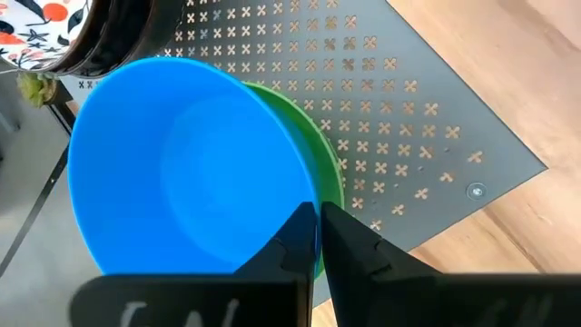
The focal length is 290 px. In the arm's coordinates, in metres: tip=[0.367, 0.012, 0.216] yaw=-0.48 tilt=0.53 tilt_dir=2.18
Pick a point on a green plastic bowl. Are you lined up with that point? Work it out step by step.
Green plastic bowl: at (329, 177)
Where the gripper would land: (366, 187)
Gap right in the picture ≈ -0.008 m
Gap up in the picture ≈ 0.011 m
Picture right, in the arm's axes = (cos(yaw), sin(yaw)) = (cos(-0.48), sin(-0.48)) = (0.887, -0.462)
Picture up, in the arm's axes = (-sin(yaw), cos(yaw)) = (0.462, 0.887)
Move = gap right · picture right + gap up · picture up = -0.008 · (0.887, -0.462) + 0.011 · (0.462, 0.887) = (-0.002, 0.013) m
Goal = tip + move = (0.367, 0.012) + (-0.002, 0.013) = (0.365, 0.025) m
Distance to move = √((-0.002)² + 0.013²) = 0.013 m
Lined up (within 0.02 m)? 0.013 < 0.02, so yes
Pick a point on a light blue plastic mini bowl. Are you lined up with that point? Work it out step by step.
Light blue plastic mini bowl: at (186, 168)
Where the gripper would land: (366, 187)
Gap right in the picture ≈ -0.089 m
Gap up in the picture ≈ 0.012 m
Picture right, in the arm's axes = (cos(yaw), sin(yaw)) = (cos(-0.48), sin(-0.48)) = (0.887, -0.462)
Picture up, in the arm's axes = (-sin(yaw), cos(yaw)) = (0.462, 0.887)
Move = gap right · picture right + gap up · picture up = -0.089 · (0.887, -0.462) + 0.012 · (0.462, 0.887) = (-0.073, 0.052) m
Goal = tip + move = (0.367, 0.012) + (-0.073, 0.052) = (0.294, 0.064) m
Distance to move = √((-0.073)² + 0.052²) = 0.090 m
Lined up (within 0.02 m)? 0.090 ≥ 0.02, so no
